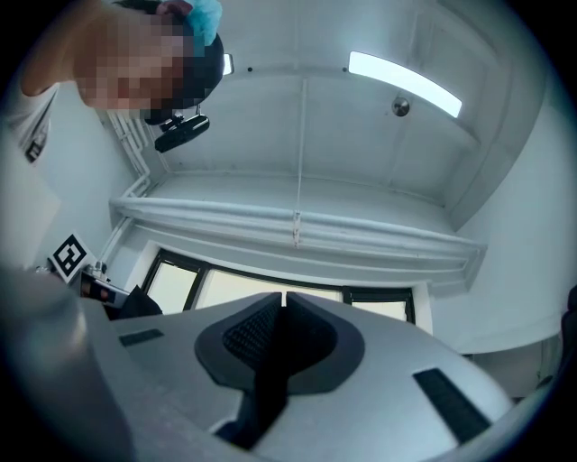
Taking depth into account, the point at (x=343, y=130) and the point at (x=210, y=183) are 6.5 ft apart.
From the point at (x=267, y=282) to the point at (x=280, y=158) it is 5.5 ft.
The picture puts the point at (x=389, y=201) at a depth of 5.5 ft.
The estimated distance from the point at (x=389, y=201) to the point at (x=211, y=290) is 8.5 ft.
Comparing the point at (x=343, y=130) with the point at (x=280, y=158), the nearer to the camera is the point at (x=343, y=130).
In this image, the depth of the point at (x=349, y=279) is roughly 4.0 ft.
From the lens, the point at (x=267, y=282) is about 4.9 ft away.
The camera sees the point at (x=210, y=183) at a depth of 6.0 ft.
